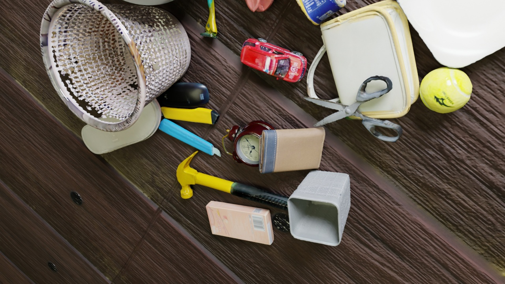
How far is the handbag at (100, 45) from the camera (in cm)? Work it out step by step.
Edges: (65, 6), (130, 102)
True size across the line of sight ≈ 24.7 cm
Size in the image = √((130 − 65)² + (102 − 6)²) = 116 px
Focal length ≈ 360 px
Depth = focal length × true size / size in the image = 360 × 24.7 / 116 = 76.7 cm
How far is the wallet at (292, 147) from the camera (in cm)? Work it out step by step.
Edges: (259, 152), (322, 148)
True size across the line of sight ≈ 11.5 cm
Size in the image = √((322 − 259)² + (152 − 148)²) = 63 px
Depth = focal length × true size / size in the image = 360 × 11.5 / 63 = 65.7 cm
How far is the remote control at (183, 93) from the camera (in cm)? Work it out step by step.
Edges: (157, 97), (209, 97)
True size across the line of sight ≈ 10.9 cm
Size in the image = 209 − 157 = 52 px
Depth = focal length × true size / size in the image = 360 × 10.9 / 52 = 75.5 cm
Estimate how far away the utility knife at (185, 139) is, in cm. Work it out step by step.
Edges: (160, 122), (220, 155)
True size across the line of sight ≈ 15.3 cm
Size in the image = √((220 − 160)² + (155 − 122)²) = 68 px
Depth = focal length × true size / size in the image = 360 × 15.3 / 68 = 81.0 cm
